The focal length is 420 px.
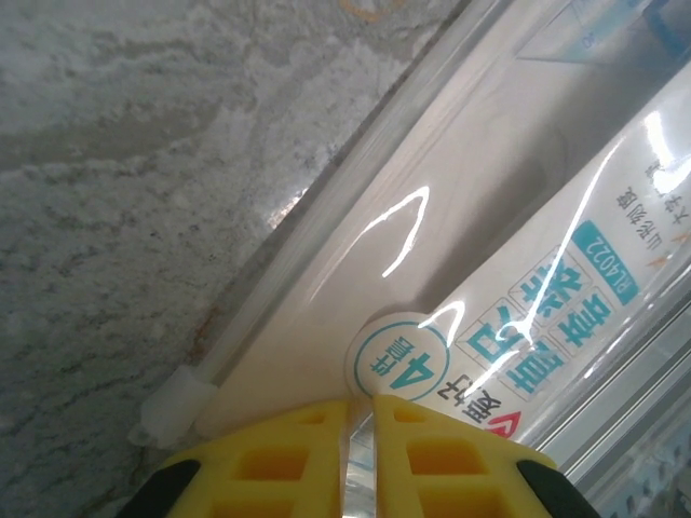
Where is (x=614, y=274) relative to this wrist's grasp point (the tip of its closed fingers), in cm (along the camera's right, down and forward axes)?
(6.5, -3.1, 1.1)

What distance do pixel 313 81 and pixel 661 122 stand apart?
0.079m

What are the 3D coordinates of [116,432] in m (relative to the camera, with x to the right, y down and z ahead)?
(-0.037, 0.028, 0.068)

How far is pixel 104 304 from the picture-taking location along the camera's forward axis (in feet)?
0.199

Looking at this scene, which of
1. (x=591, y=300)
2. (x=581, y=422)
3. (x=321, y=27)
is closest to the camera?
(x=321, y=27)

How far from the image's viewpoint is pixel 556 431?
12.9cm

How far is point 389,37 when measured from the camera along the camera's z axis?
0.065 m

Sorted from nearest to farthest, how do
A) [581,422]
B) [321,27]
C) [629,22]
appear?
[321,27], [629,22], [581,422]

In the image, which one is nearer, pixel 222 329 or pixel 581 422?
pixel 222 329

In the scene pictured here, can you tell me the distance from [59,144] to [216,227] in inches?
0.87

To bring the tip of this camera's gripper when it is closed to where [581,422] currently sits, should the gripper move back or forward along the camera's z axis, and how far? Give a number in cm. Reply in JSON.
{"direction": "forward", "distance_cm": 4.2}

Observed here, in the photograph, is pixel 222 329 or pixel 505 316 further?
pixel 505 316

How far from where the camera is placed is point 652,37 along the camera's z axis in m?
0.085

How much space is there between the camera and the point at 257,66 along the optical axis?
0.059 m

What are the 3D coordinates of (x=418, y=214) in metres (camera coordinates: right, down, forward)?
(0.013, -0.008, 0.076)

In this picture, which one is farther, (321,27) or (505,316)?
(505,316)

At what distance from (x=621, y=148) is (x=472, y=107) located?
0.134 feet

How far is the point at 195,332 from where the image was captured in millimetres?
69

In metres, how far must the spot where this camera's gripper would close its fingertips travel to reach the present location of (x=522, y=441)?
0.055

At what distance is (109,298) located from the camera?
0.061 meters

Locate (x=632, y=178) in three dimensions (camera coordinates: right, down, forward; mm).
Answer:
(65, -18, 94)

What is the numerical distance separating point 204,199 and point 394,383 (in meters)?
0.052

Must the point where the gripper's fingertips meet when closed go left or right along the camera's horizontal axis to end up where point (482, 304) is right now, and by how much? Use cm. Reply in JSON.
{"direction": "right", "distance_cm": 2.7}

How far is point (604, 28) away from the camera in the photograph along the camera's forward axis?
0.079m

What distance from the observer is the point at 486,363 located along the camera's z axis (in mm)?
95

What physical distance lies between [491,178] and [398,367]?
0.134 ft
